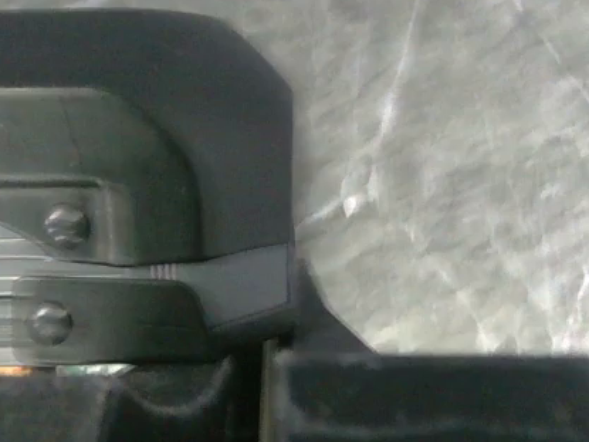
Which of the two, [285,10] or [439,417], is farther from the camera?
[285,10]

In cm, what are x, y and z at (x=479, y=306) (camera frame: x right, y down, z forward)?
(10.2, 4.7, 34.0)

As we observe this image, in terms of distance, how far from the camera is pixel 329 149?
0.346 meters

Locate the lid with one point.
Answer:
(118, 130)

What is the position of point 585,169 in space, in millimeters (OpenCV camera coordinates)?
(166, -29, 346)

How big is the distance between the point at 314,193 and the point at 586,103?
166mm

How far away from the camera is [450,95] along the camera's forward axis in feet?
1.142

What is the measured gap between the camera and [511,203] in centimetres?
34.4

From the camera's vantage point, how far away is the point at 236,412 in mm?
74

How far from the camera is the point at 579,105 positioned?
349 mm

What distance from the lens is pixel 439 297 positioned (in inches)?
13.39

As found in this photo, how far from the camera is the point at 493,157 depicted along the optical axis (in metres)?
0.346

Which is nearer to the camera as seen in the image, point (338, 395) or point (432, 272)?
point (338, 395)

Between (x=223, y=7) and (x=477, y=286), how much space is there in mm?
213

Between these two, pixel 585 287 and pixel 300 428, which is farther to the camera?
pixel 585 287

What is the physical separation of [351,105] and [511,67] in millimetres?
96

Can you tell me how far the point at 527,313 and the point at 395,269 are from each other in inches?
3.03

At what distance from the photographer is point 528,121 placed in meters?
0.348
